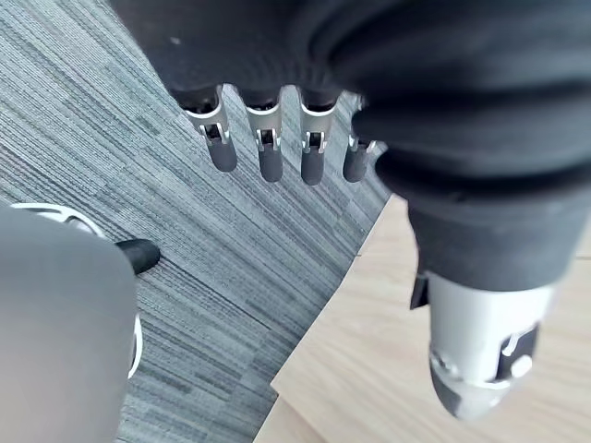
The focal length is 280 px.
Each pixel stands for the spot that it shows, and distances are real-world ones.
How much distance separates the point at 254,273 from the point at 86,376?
597mm

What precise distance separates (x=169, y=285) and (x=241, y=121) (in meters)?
0.410

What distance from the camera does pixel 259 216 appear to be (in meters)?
0.691

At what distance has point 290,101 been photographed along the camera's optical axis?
0.755 m

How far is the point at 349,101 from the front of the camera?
873 millimetres

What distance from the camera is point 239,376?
0.649m

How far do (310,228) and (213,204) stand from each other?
0.880ft

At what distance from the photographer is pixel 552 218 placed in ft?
0.172

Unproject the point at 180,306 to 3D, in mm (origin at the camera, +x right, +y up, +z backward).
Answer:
(-258, -161, -586)

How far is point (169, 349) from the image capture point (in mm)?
572

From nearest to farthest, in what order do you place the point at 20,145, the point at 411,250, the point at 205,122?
1. the point at 205,122
2. the point at 20,145
3. the point at 411,250

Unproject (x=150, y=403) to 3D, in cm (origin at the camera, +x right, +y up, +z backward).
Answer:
(-30.0, -34.2, -55.0)

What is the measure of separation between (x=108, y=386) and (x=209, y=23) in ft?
0.374

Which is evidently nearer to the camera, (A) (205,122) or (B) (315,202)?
(A) (205,122)

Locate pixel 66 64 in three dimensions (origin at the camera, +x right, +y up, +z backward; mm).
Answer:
(-426, 299, -499)

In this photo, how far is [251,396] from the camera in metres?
0.663

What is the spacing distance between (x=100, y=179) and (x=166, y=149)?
13.5 centimetres

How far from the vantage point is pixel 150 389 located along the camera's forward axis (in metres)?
0.550

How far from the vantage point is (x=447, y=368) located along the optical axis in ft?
0.259

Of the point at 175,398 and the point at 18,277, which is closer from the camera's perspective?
the point at 18,277

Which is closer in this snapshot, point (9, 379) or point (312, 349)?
point (9, 379)

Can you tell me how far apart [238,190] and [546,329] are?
61.7 centimetres

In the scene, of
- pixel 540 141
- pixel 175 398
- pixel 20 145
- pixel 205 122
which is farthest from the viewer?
pixel 175 398
